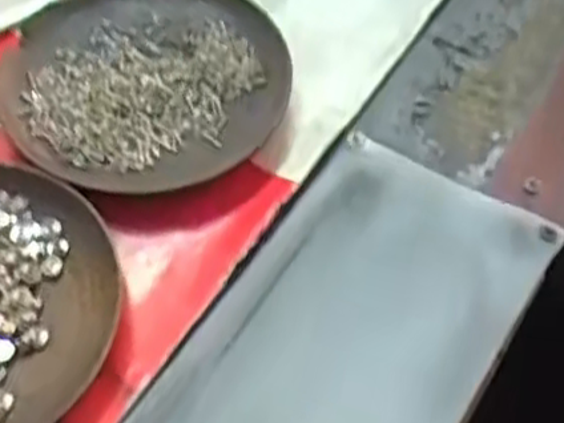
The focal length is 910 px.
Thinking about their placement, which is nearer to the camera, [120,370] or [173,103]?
[120,370]

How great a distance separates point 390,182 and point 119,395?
0.427ft

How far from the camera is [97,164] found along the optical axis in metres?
0.357

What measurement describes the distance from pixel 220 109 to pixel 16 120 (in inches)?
3.21

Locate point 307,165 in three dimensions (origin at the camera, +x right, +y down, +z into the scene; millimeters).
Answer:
(11, -19, 367)

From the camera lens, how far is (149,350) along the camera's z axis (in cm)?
32.2

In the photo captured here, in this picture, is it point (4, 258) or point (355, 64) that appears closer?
point (4, 258)

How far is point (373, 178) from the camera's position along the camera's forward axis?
1.168 feet

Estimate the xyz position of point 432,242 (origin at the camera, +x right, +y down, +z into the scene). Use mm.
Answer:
(58, 12, 345)

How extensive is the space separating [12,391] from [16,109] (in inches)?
4.71

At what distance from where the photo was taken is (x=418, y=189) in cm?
35.4

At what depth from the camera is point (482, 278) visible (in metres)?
0.338

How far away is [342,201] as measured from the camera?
1.156ft

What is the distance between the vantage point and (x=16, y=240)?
339mm

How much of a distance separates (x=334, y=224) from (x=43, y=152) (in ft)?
0.384

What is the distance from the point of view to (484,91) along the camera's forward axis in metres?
0.396

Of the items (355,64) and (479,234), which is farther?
(355,64)

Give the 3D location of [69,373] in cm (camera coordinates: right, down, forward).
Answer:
(-7.3, 5.5, 31.3)

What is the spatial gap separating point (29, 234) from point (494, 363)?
0.176 metres

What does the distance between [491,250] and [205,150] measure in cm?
11.9

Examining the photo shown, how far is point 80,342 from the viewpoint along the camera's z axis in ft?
1.046
